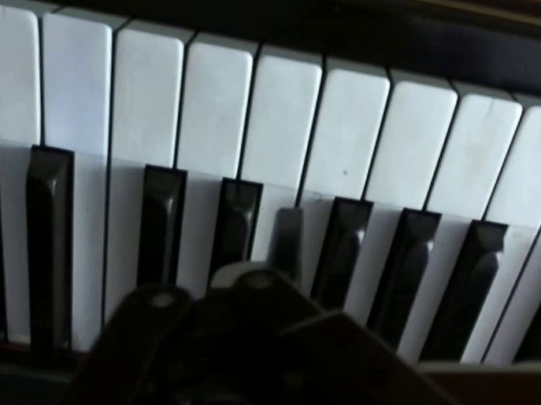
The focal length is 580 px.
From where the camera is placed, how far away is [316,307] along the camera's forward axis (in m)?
0.110

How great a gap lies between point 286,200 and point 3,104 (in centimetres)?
10.1

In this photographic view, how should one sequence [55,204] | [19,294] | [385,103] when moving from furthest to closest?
1. [19,294]
2. [55,204]
3. [385,103]

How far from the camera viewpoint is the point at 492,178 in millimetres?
197

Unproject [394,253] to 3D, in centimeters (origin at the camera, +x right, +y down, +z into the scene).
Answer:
(4.5, 1.9, 21.0)

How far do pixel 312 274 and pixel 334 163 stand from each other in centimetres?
4.6

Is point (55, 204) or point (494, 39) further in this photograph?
point (55, 204)

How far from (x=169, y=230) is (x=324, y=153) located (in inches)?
2.46

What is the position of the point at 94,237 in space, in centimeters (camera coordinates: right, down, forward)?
(-6.6, 1.3, 22.6)

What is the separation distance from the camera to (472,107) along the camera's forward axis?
0.186m

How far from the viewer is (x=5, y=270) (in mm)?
237

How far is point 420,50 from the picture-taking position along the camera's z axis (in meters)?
0.195

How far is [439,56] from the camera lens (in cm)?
19.5

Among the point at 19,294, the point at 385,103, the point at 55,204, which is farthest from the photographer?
the point at 19,294

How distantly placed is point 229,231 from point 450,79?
96 mm

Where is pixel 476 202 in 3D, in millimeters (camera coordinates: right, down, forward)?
(74, 0, 202)

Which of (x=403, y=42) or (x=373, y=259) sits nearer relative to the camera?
(x=403, y=42)

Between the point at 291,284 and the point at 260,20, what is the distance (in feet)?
0.357

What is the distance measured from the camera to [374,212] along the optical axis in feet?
0.677

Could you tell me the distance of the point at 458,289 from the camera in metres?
0.212

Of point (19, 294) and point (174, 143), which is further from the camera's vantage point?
point (19, 294)

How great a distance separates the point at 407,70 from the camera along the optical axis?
0.199 meters

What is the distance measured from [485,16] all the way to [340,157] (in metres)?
0.070
